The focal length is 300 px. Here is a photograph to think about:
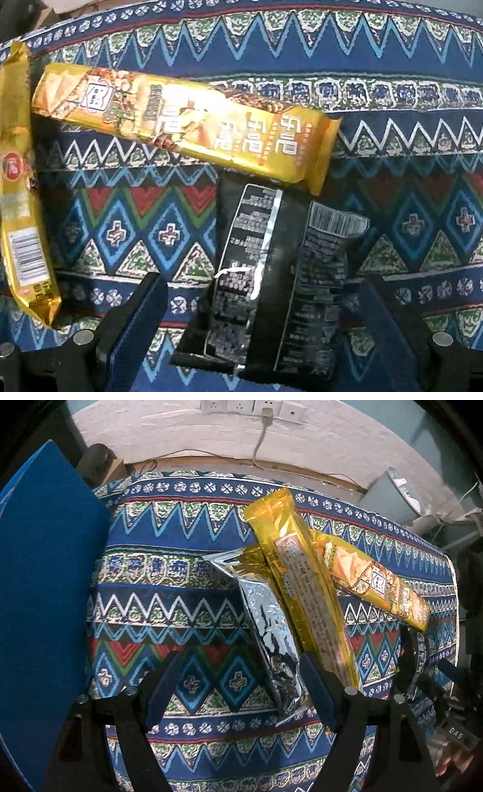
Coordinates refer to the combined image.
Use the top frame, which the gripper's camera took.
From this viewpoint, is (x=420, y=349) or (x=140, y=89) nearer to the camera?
(x=420, y=349)

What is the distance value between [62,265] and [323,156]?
0.595 feet

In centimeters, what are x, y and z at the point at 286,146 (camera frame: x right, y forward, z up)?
(2.2, 14.5, 2.5)

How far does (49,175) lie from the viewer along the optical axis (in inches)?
7.50

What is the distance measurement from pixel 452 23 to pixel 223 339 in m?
0.260

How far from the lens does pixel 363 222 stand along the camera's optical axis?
0.446ft

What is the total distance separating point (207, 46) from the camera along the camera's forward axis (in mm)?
185

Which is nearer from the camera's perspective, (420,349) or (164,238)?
(420,349)

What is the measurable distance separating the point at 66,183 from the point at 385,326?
209 mm

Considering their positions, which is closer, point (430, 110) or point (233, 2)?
point (430, 110)

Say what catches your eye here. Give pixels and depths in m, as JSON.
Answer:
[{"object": "gold packet", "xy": [190, 126], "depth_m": 0.152}, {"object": "narrow yellow packet", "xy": [18, 188], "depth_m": 0.149}, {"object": "black packet", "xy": [277, 284], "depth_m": 0.129}]

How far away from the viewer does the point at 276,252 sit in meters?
0.133

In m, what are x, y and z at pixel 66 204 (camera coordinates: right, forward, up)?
(-0.123, 0.185, -0.005)

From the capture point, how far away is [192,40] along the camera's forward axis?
185mm

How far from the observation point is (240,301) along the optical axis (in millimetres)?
128

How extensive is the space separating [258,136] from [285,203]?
3.6cm

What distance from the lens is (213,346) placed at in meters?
0.127

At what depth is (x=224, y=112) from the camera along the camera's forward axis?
0.151m
